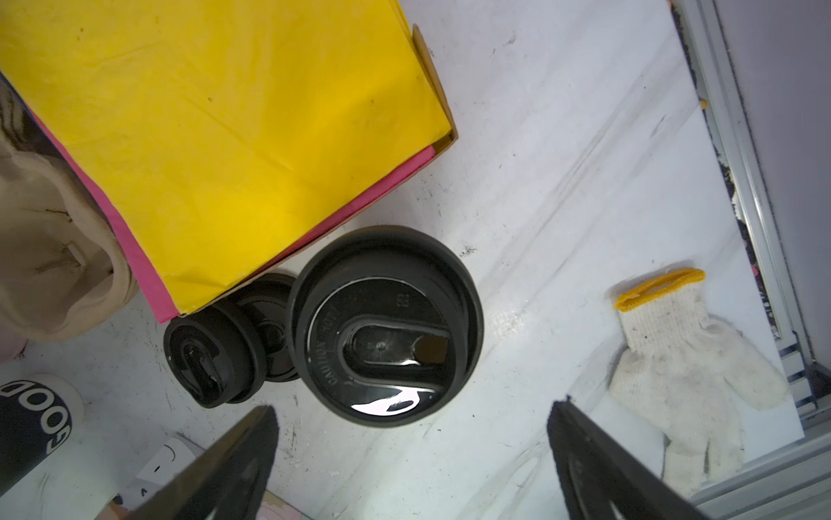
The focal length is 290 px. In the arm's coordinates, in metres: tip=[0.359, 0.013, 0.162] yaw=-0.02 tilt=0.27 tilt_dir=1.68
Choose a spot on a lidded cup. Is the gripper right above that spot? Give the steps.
Lidded cup: pixel (386, 328)
Where the gripper would land: (414, 368)
Error right in the image ≈ -0.011 m
Error up in the image ≈ 0.017 m
Image right, in the arm's axes = (cos(yaw), sin(yaw)) = (cos(-0.02), sin(-0.02)) = (1.000, -0.020)
Image up, in the arm's axes = (-sin(yaw), cos(yaw)) = (0.020, 1.000)
Move = error right * image right + error up * image up = -0.011 * (1.000, -0.020) + 0.017 * (0.020, 1.000) = (-0.011, 0.017) m
New position = tip + move = (0.359, 0.013) + (-0.011, 0.017) = (0.348, 0.030) m
Length of the move = sqrt((-0.011)^2 + 0.017^2) = 0.02025 m
Lined up (within 0.02 m)? 0.02025 >= 0.02, so no
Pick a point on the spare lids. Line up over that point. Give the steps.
Spare lids: pixel (226, 356)
Where the gripper would land: (414, 368)
Error right in the image ≈ -0.138 m
Error up in the image ≈ -0.041 m, ignoring height (the point only appears above the landing spot because of the viewpoint)
Image right, in the arm's axes = (cos(yaw), sin(yaw)) = (cos(-0.02), sin(-0.02)) = (1.000, -0.020)
Image up, in the arm's axes = (-sin(yaw), cos(yaw)) = (0.020, 1.000)
Move = error right * image right + error up * image up = -0.138 * (1.000, -0.020) + (-0.041) * (0.020, 1.000) = (-0.139, -0.038) m
New position = tip + move = (0.359, 0.013) + (-0.139, -0.038) = (0.220, -0.025) m
Length of the move = sqrt((-0.139)^2 + (-0.038)^2) = 0.144 m
Lined up already (within 0.02 m)? 0.144 >= 0.02, so no
